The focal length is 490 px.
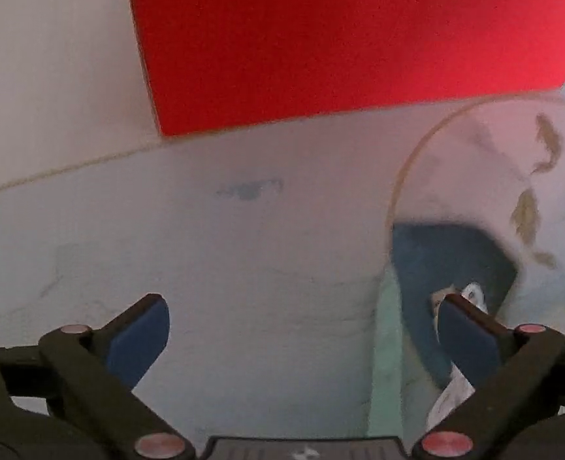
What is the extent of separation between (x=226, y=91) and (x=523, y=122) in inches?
7.50

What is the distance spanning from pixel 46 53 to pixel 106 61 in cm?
5.1

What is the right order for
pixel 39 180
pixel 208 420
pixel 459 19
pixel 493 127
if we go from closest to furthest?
pixel 208 420 → pixel 459 19 → pixel 39 180 → pixel 493 127

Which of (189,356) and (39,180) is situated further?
(39,180)

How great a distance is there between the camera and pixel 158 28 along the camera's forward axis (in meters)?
0.194

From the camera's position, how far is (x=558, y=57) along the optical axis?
0.874ft

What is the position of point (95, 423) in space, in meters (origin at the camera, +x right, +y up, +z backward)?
(-0.030, -0.031, -0.070)

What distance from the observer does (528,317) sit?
225 mm

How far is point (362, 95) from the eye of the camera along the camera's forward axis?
0.268m

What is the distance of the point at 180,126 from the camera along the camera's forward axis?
25.9 cm

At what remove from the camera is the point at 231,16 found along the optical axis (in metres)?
0.196

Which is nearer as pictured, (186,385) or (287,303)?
(186,385)

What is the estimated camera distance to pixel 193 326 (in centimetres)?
22.0

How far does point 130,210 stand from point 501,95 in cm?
24.2

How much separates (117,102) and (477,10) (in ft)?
0.696

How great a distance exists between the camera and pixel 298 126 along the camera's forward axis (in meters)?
0.275

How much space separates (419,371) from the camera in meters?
0.213

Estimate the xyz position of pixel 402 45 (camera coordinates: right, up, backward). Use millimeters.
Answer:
(61, 94, -234)

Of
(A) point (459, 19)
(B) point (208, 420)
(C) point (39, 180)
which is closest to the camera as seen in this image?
(B) point (208, 420)

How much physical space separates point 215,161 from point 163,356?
0.108 m

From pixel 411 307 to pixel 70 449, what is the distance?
0.192 m

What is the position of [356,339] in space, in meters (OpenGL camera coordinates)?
(0.033, -0.051, -0.220)

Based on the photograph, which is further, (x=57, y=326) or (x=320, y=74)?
(x=320, y=74)
